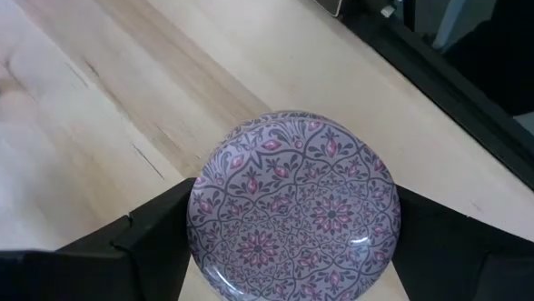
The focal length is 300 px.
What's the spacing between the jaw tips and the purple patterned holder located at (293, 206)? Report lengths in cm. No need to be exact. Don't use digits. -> Three centimetres
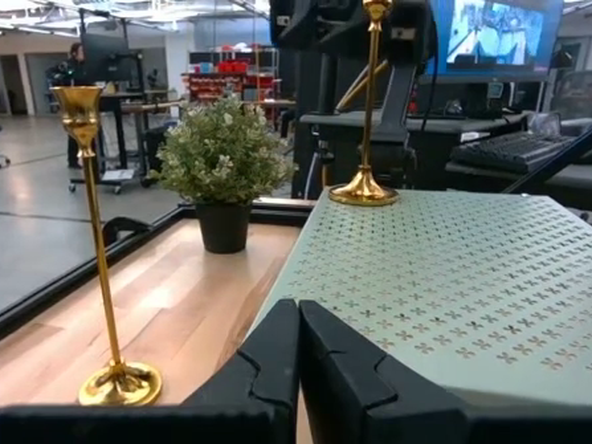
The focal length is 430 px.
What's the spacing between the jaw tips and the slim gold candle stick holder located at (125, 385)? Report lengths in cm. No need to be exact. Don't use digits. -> Thirty centimetres
